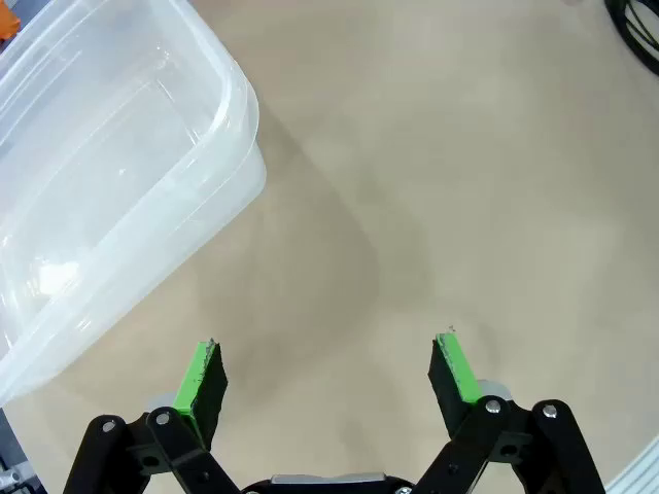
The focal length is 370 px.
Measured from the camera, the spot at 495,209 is 23.6 cm away.
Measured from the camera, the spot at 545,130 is 23.6 cm away.
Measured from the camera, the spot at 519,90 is 24.1 cm away.
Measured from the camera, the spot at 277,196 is 25.4 cm away.
